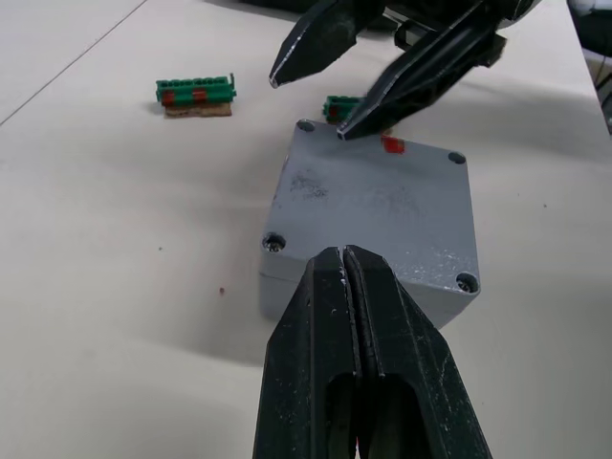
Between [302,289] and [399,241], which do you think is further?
[399,241]

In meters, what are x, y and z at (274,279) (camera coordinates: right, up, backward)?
(-0.011, -0.018, -0.131)

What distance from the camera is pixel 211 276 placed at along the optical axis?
0.16m

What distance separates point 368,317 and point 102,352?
0.374ft

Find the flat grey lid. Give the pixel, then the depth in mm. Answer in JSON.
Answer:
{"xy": [379, 205], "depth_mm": 135}

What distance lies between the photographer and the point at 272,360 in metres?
0.06

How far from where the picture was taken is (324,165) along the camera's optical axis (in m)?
0.14

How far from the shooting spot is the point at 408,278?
12.0 cm

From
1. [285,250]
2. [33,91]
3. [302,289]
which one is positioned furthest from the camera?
[33,91]

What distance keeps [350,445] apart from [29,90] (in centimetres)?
26.2

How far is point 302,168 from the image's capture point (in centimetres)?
14.0

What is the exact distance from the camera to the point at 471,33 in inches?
5.01

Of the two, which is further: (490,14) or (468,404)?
(490,14)

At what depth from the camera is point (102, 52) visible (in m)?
0.25

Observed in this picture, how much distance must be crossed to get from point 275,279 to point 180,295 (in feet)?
0.15

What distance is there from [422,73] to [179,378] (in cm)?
13.7

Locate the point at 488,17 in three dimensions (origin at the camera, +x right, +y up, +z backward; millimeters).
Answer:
(63, 73, -128)

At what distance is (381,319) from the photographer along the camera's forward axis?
0.06 metres
